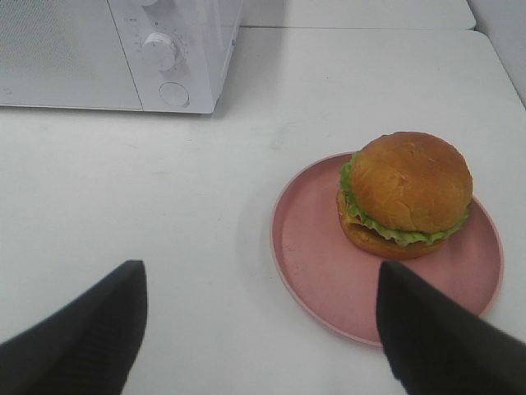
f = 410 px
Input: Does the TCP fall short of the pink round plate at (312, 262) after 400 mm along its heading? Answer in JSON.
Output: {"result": false}
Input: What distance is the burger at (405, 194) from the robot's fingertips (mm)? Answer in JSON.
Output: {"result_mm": 242}
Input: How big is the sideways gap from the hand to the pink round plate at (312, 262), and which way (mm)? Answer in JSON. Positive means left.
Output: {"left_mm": -53}
